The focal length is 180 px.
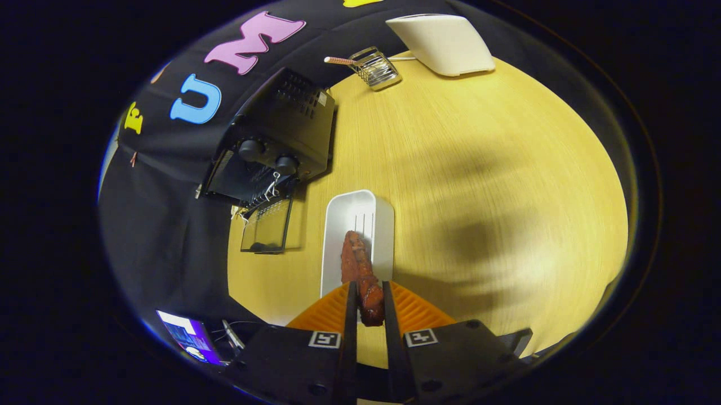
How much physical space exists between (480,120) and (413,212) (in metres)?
0.182

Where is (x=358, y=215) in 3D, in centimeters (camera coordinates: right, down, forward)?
(-0.9, 0.8, 24.4)

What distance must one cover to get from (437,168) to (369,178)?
0.103 m

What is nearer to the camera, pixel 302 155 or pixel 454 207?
pixel 454 207

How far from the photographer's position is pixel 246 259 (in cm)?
48.6

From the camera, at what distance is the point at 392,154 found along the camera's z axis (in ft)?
0.863

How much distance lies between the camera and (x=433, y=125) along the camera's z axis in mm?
235

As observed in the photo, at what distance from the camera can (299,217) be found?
34.7cm

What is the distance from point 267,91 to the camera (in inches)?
8.23

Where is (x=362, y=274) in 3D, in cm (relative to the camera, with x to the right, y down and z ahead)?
(-0.2, 6.0, 14.1)

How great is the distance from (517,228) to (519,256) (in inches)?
1.31

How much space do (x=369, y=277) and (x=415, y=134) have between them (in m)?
0.233

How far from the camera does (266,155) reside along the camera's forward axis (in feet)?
0.799

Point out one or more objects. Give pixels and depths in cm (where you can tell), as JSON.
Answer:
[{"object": "long white tray", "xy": [349, 211], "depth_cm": 24.5}, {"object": "wire rack", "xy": [265, 191]}, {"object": "wooden counter", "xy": [479, 169], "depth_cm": 18.3}, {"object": "black toaster oven", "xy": [279, 143], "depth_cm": 23.4}]

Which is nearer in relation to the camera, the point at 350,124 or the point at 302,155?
the point at 302,155

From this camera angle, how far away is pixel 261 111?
0.659ft

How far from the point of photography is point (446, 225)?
0.622 ft

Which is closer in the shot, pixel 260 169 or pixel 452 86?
pixel 452 86
